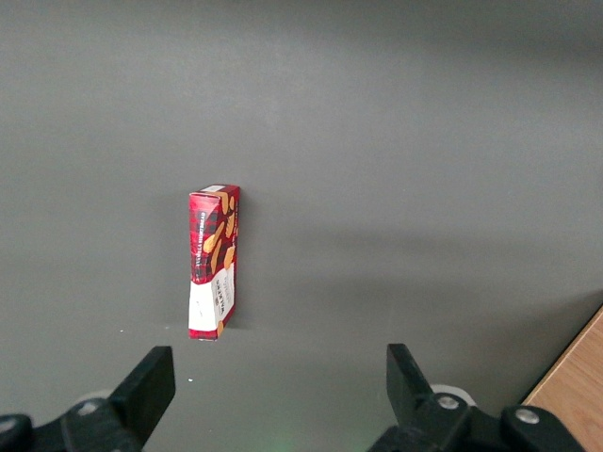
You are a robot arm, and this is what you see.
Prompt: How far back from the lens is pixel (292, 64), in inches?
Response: 19.2 inches, roughly.

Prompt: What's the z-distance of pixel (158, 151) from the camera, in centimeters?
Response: I'd say 51.7 centimeters.

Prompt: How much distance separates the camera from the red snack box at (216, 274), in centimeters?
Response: Roughly 51.7 centimeters from the viewpoint.

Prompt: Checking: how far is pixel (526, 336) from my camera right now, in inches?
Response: Close to 23.3 inches.

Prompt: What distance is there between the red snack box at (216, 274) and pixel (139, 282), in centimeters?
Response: 14.2 centimeters or so.

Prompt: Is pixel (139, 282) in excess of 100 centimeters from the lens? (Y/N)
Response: N

